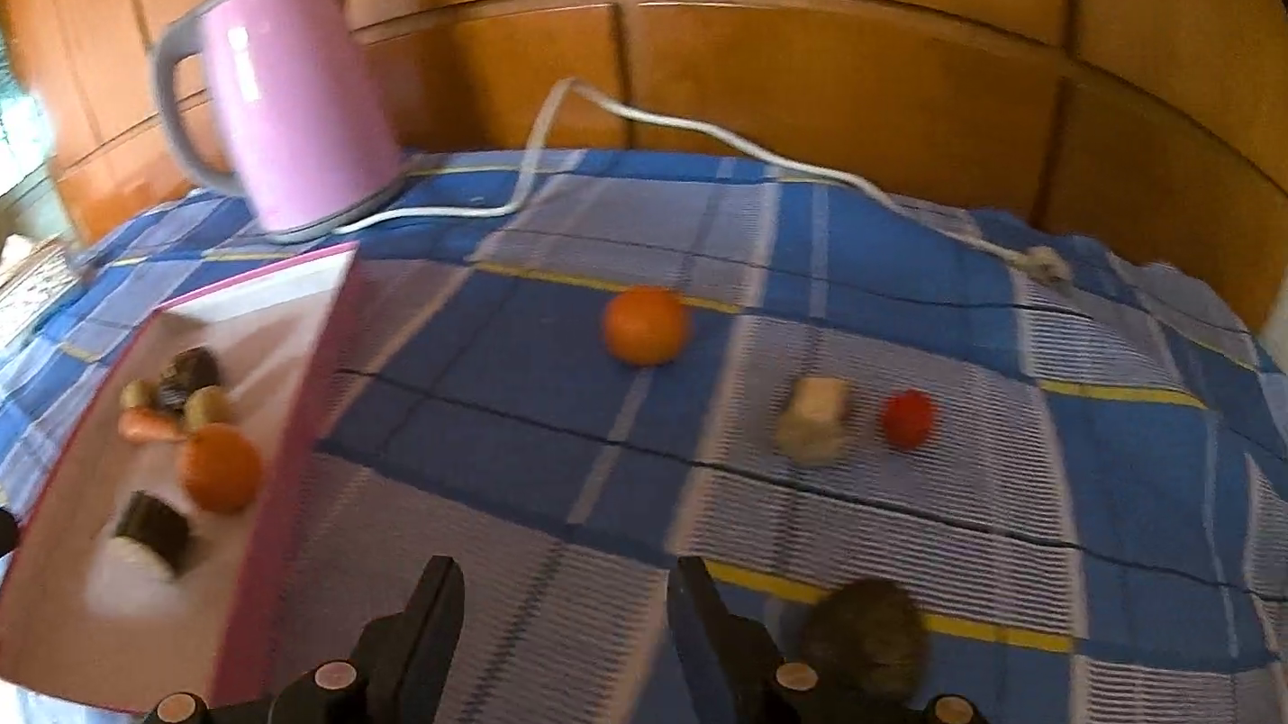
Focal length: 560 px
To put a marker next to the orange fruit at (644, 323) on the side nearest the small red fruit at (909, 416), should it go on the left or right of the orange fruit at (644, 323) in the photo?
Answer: Right.
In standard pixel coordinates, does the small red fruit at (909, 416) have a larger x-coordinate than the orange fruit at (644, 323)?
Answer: Yes.
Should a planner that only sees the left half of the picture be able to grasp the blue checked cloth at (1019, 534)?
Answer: No.
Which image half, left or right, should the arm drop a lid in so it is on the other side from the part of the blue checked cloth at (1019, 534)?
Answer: Left.
